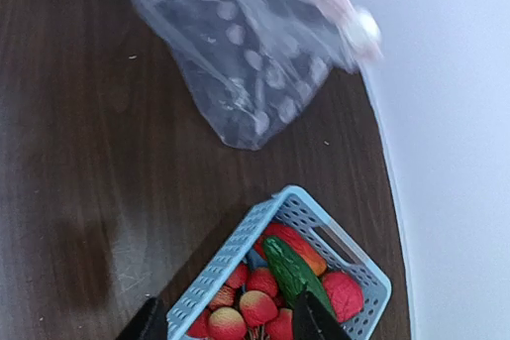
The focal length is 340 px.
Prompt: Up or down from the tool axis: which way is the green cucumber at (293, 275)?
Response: Down.

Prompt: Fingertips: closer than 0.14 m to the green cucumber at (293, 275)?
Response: Nope.

